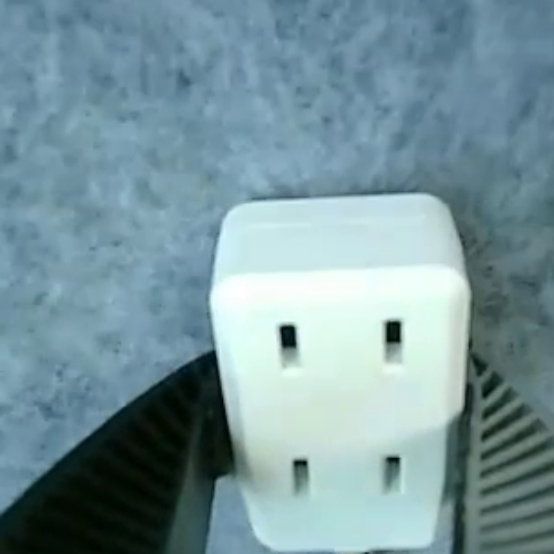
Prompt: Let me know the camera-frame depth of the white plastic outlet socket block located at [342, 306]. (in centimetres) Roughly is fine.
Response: Roughly 10 centimetres.

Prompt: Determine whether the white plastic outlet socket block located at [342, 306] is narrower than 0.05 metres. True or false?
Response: True

